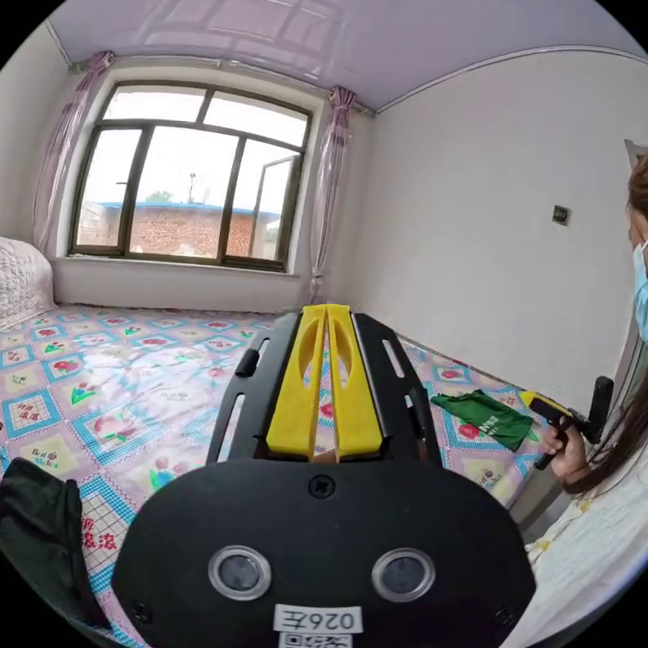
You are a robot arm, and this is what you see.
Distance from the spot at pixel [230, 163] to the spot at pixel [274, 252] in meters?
1.09 m
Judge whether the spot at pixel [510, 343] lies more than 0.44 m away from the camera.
yes
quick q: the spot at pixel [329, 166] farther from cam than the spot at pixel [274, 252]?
no
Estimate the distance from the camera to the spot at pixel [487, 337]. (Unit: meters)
1.22 m
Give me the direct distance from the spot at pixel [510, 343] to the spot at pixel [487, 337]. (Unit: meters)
0.16 m
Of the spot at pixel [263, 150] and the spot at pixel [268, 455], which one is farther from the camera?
the spot at pixel [263, 150]
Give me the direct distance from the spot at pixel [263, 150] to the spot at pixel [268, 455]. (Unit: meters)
2.76 m
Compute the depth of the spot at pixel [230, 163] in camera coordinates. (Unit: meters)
1.94 m
